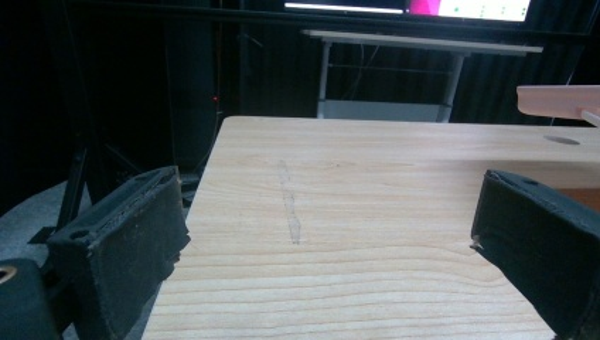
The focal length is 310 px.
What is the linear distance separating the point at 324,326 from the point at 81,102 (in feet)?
2.414

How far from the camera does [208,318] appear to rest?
0.162 meters

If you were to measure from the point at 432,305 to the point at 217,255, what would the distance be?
5.44 inches

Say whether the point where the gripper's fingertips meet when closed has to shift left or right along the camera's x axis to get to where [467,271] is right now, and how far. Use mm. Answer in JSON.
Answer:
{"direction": "right", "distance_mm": 104}

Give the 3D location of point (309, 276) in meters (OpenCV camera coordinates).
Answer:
(0.006, 0.068, 0.195)

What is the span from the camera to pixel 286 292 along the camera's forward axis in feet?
0.599

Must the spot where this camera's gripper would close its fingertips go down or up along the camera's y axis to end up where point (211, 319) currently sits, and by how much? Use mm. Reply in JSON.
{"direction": "down", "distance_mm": 71}

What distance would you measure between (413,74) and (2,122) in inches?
55.39

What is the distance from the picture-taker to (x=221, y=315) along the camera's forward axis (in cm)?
16.4

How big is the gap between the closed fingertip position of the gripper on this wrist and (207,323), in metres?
0.103

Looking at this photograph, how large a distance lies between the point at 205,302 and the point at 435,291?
13.8 centimetres

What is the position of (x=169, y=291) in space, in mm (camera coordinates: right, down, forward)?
(-76, 70, 176)

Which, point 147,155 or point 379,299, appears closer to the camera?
point 379,299

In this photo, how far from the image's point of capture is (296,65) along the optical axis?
1.121 m

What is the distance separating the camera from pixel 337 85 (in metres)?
1.197

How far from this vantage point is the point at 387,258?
215mm

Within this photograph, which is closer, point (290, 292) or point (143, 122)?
point (290, 292)

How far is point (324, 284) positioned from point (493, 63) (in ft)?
4.612

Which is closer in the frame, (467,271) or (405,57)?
(467,271)

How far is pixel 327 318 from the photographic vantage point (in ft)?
0.548

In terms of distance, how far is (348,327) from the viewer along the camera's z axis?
16.2 centimetres

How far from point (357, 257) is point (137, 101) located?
40.82 inches

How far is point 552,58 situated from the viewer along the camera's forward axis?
126.1 centimetres

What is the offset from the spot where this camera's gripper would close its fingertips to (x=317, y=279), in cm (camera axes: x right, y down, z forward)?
(0.1, 6.2, 8.0)

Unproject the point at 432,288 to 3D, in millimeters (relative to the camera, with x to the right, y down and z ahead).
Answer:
(83, 74, 192)
